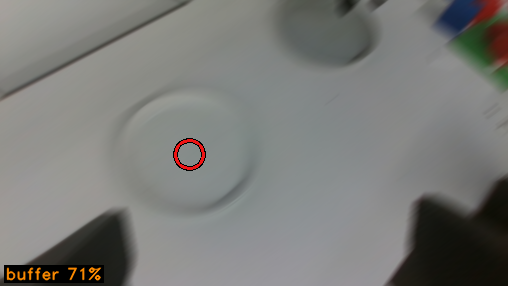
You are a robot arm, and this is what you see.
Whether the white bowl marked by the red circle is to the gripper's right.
nope

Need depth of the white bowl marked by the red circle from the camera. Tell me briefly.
Estimated at 505 mm.

